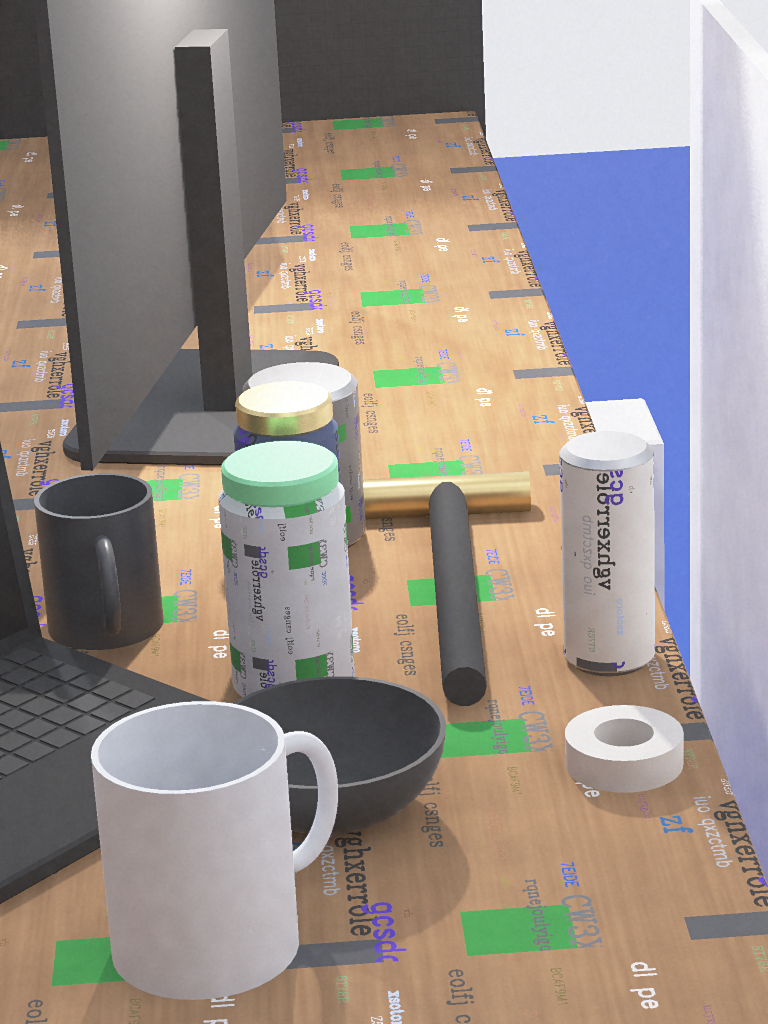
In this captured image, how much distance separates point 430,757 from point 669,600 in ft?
7.937

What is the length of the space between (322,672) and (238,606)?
0.060m

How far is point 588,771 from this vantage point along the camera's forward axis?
4.405ft

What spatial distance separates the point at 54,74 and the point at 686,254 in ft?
12.463

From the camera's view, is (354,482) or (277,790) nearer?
(277,790)

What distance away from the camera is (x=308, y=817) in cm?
127.6

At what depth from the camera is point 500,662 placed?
1.487 meters

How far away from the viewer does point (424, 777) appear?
1294 mm

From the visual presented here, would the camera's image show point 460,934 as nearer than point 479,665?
Yes

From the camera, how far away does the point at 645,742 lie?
1.349 meters

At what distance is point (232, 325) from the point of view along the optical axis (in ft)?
6.046

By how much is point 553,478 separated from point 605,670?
307 mm

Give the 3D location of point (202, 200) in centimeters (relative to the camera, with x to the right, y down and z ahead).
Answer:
(-12.9, -22.1, 180.4)

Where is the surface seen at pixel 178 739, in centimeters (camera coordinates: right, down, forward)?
(-9.9, 10.9, 122.3)

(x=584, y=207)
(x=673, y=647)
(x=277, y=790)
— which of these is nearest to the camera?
(x=277, y=790)

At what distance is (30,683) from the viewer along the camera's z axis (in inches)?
57.52

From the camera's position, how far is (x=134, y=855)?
1.157 m
